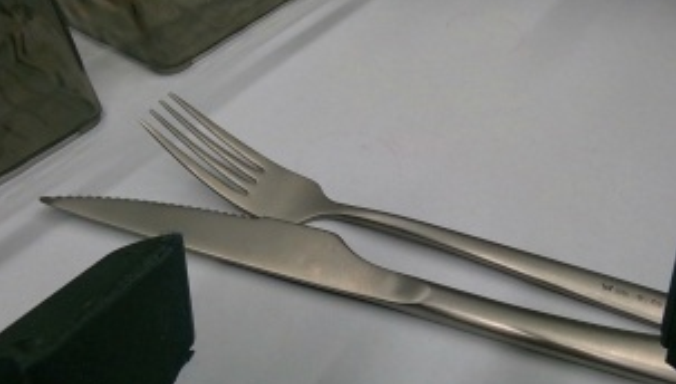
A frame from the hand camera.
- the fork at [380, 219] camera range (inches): 6.5
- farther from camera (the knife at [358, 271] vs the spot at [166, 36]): spot at [166, 36]
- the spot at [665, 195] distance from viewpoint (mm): 175
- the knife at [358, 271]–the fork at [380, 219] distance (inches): 0.9
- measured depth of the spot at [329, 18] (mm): 257
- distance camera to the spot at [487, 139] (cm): 19.5
